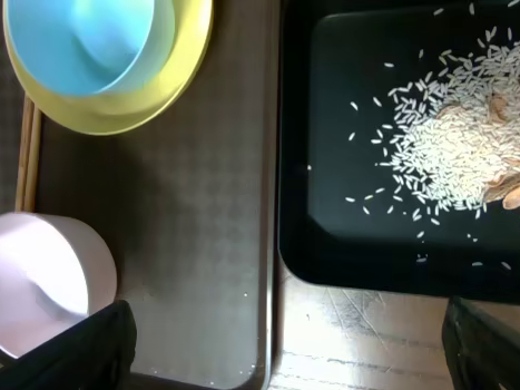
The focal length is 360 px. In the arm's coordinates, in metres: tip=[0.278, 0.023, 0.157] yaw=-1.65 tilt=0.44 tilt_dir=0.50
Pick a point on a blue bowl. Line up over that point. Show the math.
Blue bowl: pixel (80, 38)
Going straight down, the gripper lands at: (342, 234)
Gap right in the image ~ -0.213 m
Gap up in the image ~ 0.153 m
Image right, in the arm's axes = (cos(yaw), sin(yaw)) = (cos(-1.65), sin(-1.65)) = (-0.079, -0.997)
Image up, in the arm's axes = (-sin(yaw), cos(yaw)) = (0.997, -0.079)
Move = gap right * image right + gap up * image up = -0.213 * (-0.079, -0.997) + 0.153 * (0.997, -0.079) = (0.169, 0.200) m
Goal = tip + move = (0.278, 0.023) + (0.169, 0.200) = (0.447, 0.223) m
Length of the move = sqrt(0.169**2 + 0.200**2) = 0.262 m
Lined up before the move (within 0.02 m)? 0.262 >= 0.02, so no
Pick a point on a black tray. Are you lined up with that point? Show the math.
Black tray: pixel (347, 249)
Going straight down, the gripper lands at: (342, 234)
Gap right in the image ~ 0.004 m
Gap up in the image ~ -0.011 m
Image right, in the arm's axes = (cos(yaw), sin(yaw)) = (cos(-1.65), sin(-1.65)) = (-0.079, -0.997)
Image up, in the arm's axes = (-sin(yaw), cos(yaw)) = (0.997, -0.079)
Move = gap right * image right + gap up * image up = 0.004 * (-0.079, -0.997) + (-0.011) * (0.997, -0.079) = (-0.011, -0.003) m
Goal = tip + move = (0.278, 0.023) + (-0.011, -0.003) = (0.267, 0.020) m
Length of the move = sqrt((-0.011)**2 + (-0.003)**2) = 0.011 m
Lined up (within 0.02 m)? 0.011 < 0.02, so yes
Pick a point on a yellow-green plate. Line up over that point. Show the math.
Yellow-green plate: pixel (108, 113)
Going straight down, the gripper lands at: (342, 234)
Gap right in the image ~ -0.189 m
Gap up in the image ~ 0.091 m
Image right, in the arm's axes = (cos(yaw), sin(yaw)) = (cos(-1.65), sin(-1.65)) = (-0.079, -0.997)
Image up, in the arm's axes = (-sin(yaw), cos(yaw)) = (0.997, -0.079)
Move = gap right * image right + gap up * image up = -0.189 * (-0.079, -0.997) + 0.091 * (0.997, -0.079) = (0.106, 0.181) m
Goal = tip + move = (0.278, 0.023) + (0.106, 0.181) = (0.384, 0.204) m
Length of the move = sqrt(0.106**2 + 0.181**2) = 0.210 m
Lined up before the move (within 0.02 m)? 0.210 >= 0.02, so no
